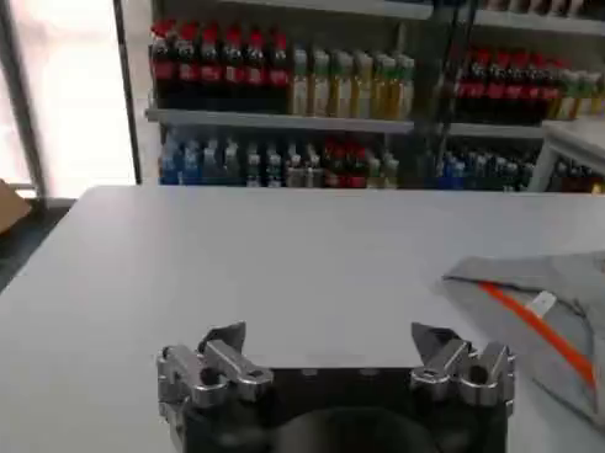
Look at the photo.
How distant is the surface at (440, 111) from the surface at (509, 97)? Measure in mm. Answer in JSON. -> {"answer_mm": 331}
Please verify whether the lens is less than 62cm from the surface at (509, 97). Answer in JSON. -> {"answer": false}
